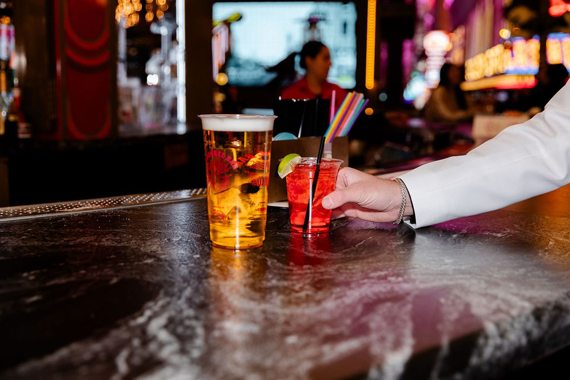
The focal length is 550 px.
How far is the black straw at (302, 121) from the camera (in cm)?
122.0
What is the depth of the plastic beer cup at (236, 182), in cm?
80.7
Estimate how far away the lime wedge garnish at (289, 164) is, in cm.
97.4
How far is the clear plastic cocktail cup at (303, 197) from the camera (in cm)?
95.1
